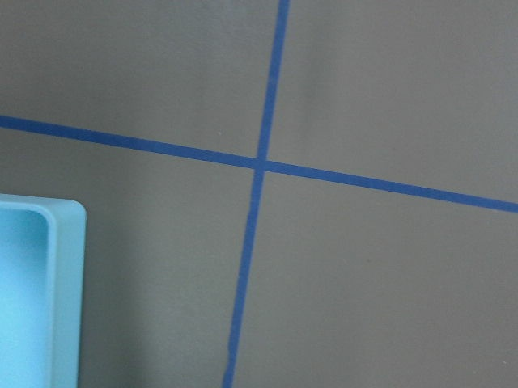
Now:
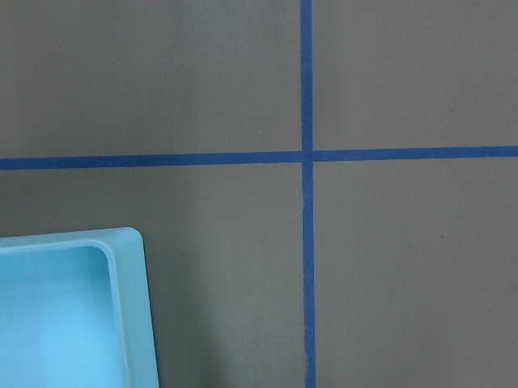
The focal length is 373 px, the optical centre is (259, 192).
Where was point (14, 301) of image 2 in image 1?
out of view
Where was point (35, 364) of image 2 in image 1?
out of view
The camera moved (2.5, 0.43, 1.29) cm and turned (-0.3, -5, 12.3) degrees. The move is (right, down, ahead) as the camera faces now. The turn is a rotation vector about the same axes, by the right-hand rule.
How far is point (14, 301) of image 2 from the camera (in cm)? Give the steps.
In image 1: out of view, so can't triangulate
Depth by eye: about 32.6 cm
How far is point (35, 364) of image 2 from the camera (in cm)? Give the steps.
In image 1: out of view, so can't triangulate
Depth by eye: about 33.1 cm
